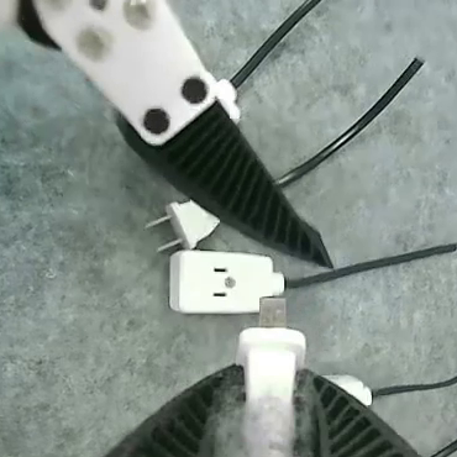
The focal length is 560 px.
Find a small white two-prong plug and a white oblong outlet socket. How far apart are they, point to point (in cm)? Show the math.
Small white two-prong plug: at (271, 358), depth ~ 12.4 cm
White oblong outlet socket: at (219, 282), depth ~ 27.3 cm
Gap in the image plane ~ 4.2 cm
Depth gap = 27.3 - 12.4 = 14.9 cm
Straight-line distance = sqrt(gap in the image plane**2 + depth gap**2) = sqrt(4.2**2 + 14.9**2) = 15.5 cm
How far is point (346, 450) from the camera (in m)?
0.11
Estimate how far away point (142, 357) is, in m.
0.28
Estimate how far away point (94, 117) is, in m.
0.27
